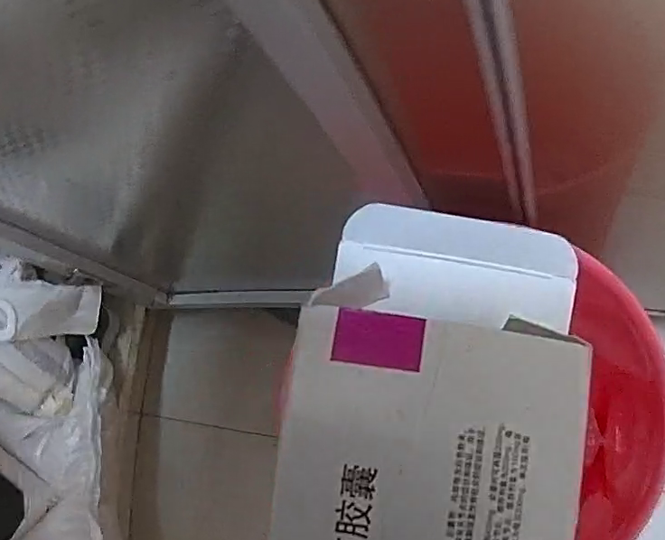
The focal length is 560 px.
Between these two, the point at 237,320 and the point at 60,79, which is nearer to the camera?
the point at 60,79

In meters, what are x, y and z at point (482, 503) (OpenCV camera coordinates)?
(0.025, 0.038, 0.084)

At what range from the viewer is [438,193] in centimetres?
31.5

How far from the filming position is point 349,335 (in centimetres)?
9.8

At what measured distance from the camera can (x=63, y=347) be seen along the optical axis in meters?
0.507

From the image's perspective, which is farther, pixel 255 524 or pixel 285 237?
pixel 255 524

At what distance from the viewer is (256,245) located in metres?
0.441

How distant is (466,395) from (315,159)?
21.8 centimetres

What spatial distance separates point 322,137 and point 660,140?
0.514ft

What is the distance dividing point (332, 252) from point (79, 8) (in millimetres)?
286

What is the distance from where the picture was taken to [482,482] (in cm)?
8.5

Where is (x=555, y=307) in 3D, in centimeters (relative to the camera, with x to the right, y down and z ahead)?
(5.1, 0.7, 12.2)

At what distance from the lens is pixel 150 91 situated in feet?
0.796

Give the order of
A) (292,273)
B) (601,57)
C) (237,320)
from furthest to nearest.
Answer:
1. (237,320)
2. (292,273)
3. (601,57)

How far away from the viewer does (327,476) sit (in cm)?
8.9

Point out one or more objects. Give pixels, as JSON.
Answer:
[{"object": "bin", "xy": [629, 434]}]

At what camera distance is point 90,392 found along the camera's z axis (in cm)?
49.2

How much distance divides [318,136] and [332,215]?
0.326ft
